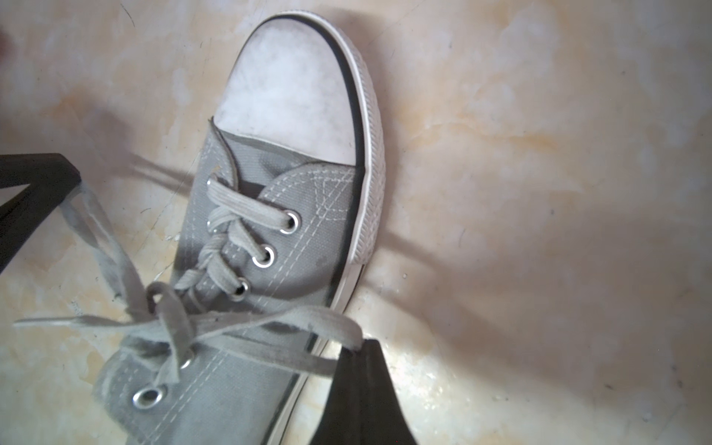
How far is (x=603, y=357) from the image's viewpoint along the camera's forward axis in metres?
0.104

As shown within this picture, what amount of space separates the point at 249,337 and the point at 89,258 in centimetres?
18.6

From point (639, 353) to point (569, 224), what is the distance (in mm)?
55

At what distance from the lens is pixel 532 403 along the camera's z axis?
11.1 centimetres

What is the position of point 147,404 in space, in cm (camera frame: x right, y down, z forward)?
(-8.5, 7.0, 10.0)

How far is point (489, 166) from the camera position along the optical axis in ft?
0.384

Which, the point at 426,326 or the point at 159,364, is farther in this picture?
the point at 426,326

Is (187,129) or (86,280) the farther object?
(86,280)

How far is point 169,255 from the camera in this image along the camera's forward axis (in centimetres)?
17.0

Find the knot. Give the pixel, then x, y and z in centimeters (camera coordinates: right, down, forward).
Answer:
[169, 316], at (-7.1, 3.4, 9.3)

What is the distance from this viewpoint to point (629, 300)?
0.102 m

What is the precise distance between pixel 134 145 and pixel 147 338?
0.491ft

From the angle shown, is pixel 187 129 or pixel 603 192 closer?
pixel 603 192

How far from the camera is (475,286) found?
118 mm

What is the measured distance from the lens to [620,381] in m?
0.103

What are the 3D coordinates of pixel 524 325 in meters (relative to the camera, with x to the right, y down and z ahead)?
(0.075, 0.045, 0.112)

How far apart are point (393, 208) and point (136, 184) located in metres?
0.186

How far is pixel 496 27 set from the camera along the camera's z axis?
11.7cm
